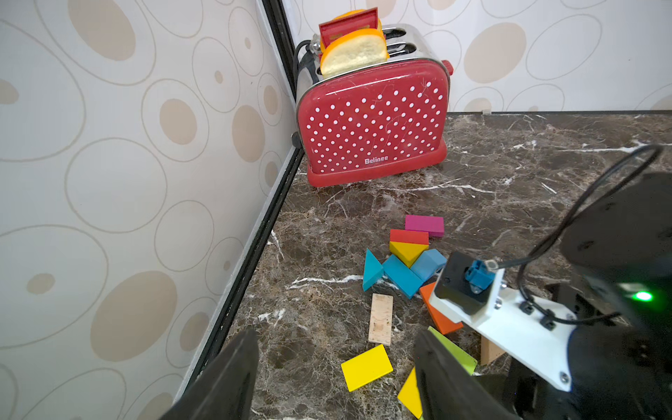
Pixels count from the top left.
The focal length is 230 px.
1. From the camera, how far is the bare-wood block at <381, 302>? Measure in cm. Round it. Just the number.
34
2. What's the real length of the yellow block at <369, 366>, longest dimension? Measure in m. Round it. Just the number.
0.06
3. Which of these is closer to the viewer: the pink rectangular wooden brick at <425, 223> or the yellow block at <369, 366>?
yellow block
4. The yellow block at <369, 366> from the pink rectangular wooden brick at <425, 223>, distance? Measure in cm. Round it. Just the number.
22
